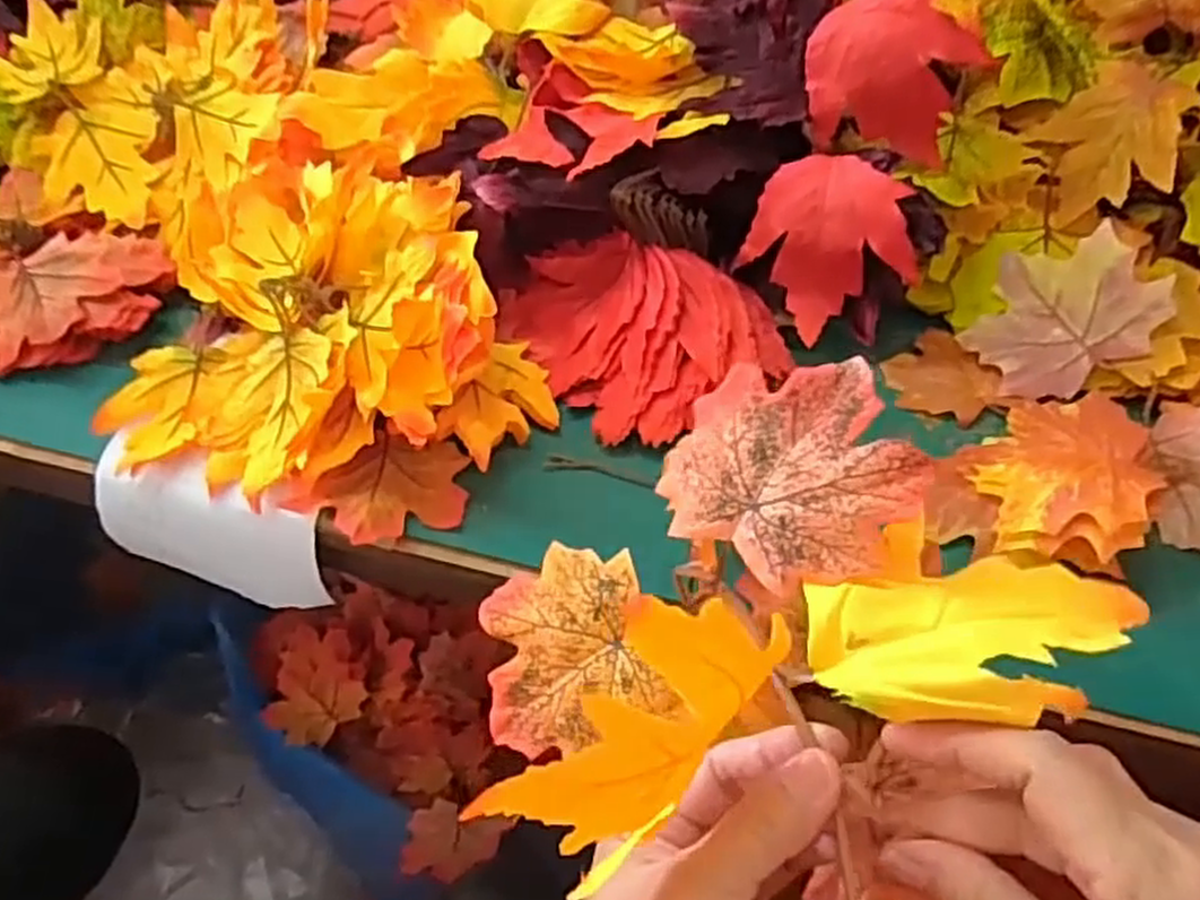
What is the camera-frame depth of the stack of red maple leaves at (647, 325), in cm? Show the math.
Opposite edges: (560, 400), (753, 290)
Physical span across the line of sight ~ 12.1 cm
Span in the image = sqrt((753 - 560)**2 + (400 - 290)**2) = 222 px
Focal length ~ 880 px
Depth = focal length * physical span / span in the image = 880 * 12.1 / 222 = 48.0 cm
